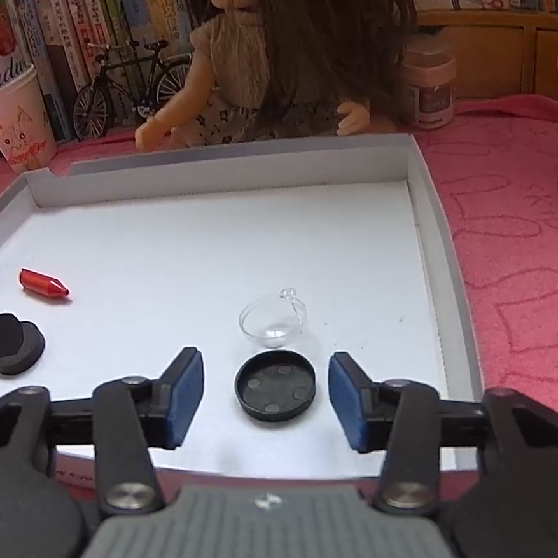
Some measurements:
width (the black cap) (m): 0.034
